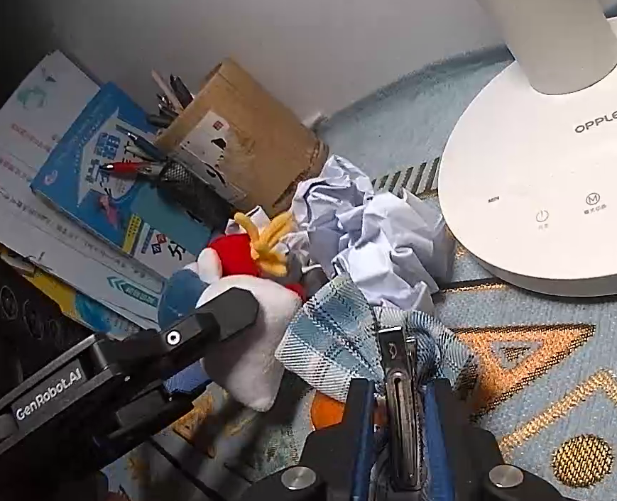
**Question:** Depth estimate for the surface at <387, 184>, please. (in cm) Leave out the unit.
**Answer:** 26.7

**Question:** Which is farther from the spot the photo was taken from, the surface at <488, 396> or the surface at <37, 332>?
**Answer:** surface at <37, 332>

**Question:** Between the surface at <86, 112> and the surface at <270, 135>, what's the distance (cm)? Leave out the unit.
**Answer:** 24.2

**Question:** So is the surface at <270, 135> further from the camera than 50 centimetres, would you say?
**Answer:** No.

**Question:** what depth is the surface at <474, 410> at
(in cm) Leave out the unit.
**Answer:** 13.7

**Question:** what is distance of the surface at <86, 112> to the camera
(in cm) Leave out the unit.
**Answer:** 42.1

